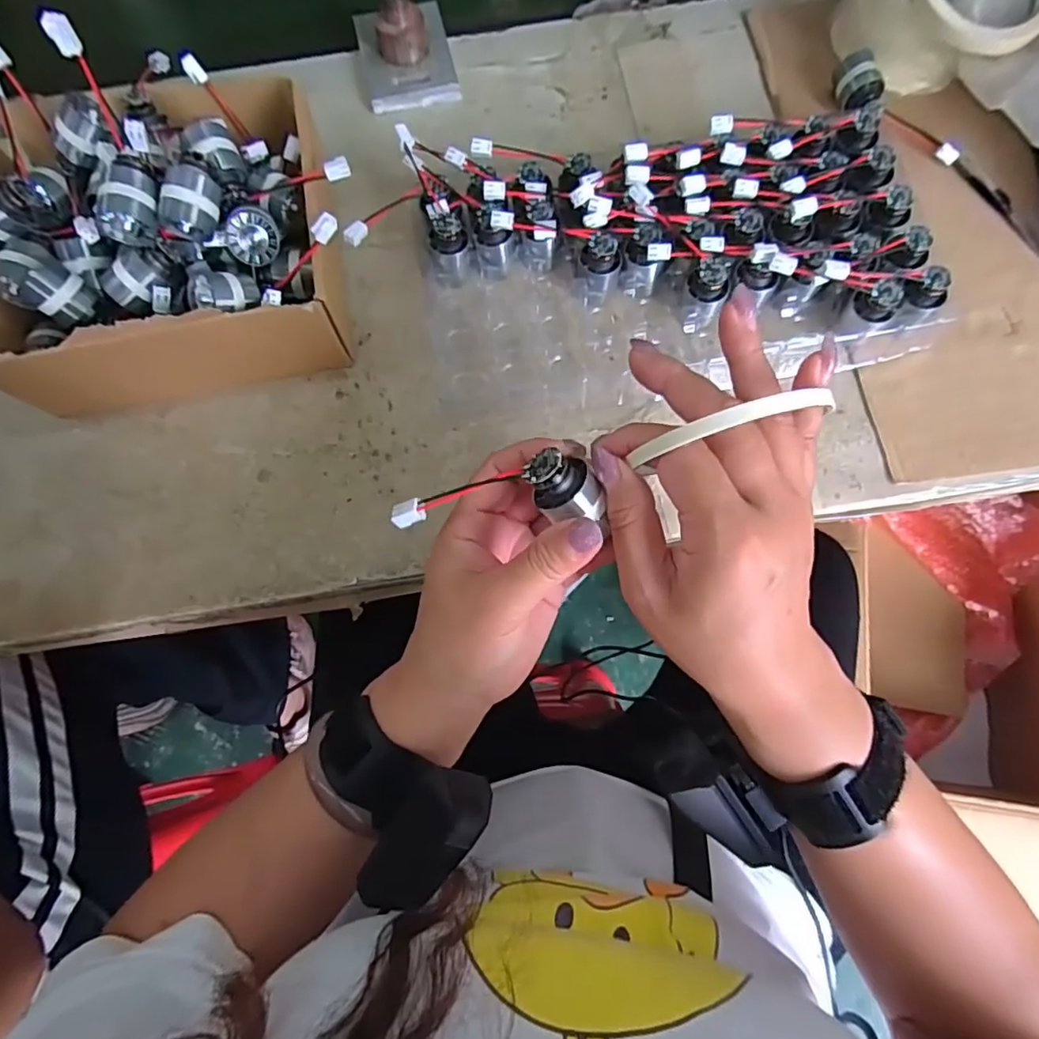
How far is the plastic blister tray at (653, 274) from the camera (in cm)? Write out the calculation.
Edge pixels: (425, 287), (931, 239)
Physical size ≈ 33.6 cm
Size in pixels = √((931 − 425)² + (287 − 239)²) = 508 px
Focal length ≈ 570 px
Depth = focal length × physical size ÷ size in pixels = 570 × 33.6 ÷ 508 = 37.7 cm
